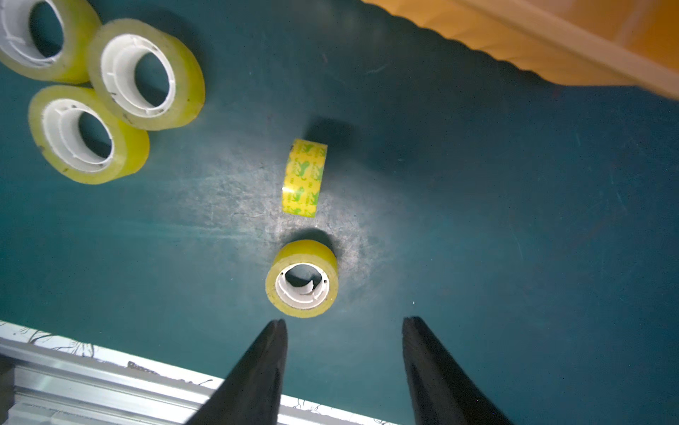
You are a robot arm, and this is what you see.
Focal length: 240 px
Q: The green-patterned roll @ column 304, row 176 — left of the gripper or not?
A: Yes.
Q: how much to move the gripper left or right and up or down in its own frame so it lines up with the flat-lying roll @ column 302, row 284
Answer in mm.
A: In the tool frame, pointing the fingers straight at the flat-lying roll @ column 302, row 284 calls for a shift of 27 mm to the left and 40 mm down.
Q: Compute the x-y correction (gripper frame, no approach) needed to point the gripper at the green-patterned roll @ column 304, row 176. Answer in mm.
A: Move 19 mm to the left and 45 mm up.
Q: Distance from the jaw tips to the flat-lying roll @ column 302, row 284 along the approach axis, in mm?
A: Roughly 73 mm ahead of the tips.
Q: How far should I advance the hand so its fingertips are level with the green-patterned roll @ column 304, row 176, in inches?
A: About 2.2 in.
